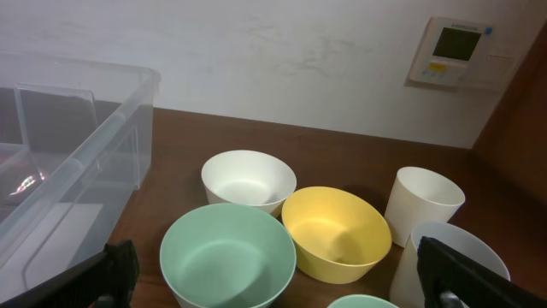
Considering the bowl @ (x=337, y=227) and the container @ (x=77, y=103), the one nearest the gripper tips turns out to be the bowl.
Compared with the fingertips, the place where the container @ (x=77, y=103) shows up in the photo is higher.
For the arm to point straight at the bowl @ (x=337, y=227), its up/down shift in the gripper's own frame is 6.3 inches down.
